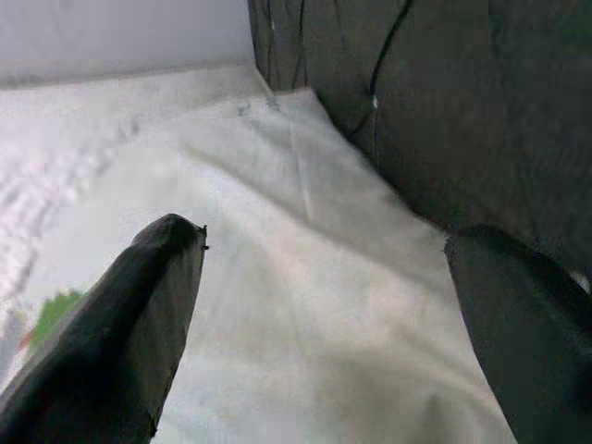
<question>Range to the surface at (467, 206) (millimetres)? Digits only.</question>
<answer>236</answer>
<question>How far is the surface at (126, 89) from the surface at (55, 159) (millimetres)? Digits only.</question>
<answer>431</answer>
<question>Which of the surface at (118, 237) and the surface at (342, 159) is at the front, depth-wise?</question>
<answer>surface at (118, 237)</answer>
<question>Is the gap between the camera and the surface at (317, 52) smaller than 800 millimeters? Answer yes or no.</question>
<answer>Yes</answer>
